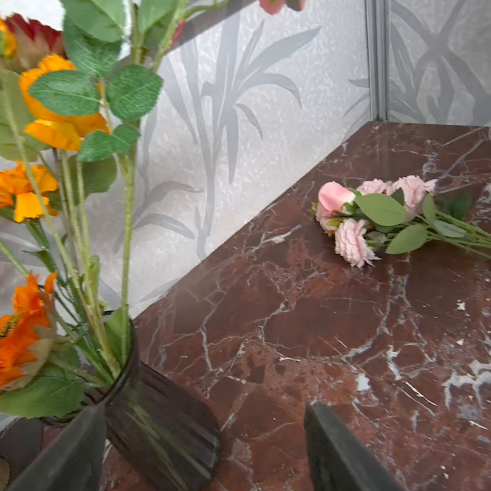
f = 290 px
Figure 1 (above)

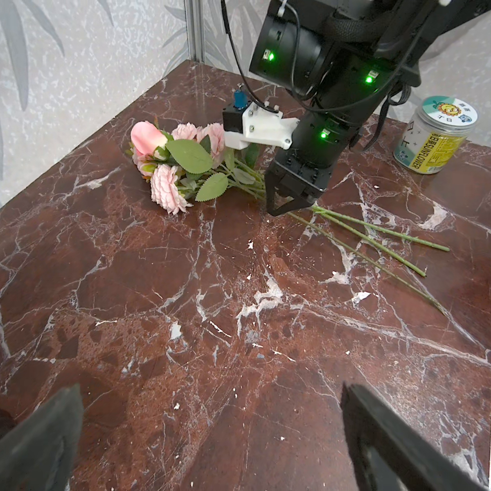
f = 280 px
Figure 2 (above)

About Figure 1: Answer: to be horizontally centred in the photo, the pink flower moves left.
